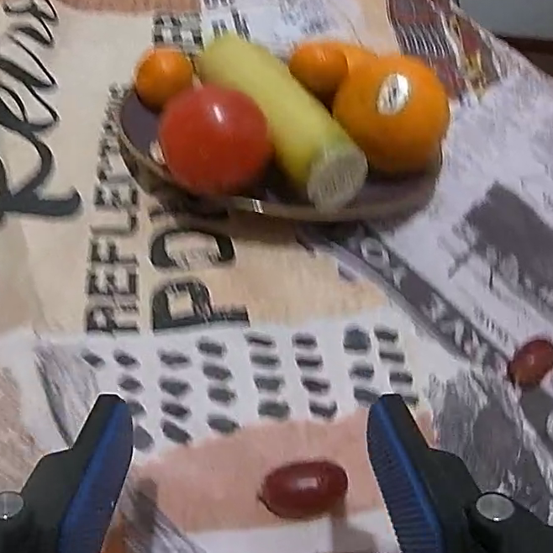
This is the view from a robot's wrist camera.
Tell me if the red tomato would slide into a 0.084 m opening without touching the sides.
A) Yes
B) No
A
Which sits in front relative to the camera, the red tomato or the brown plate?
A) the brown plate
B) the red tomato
B
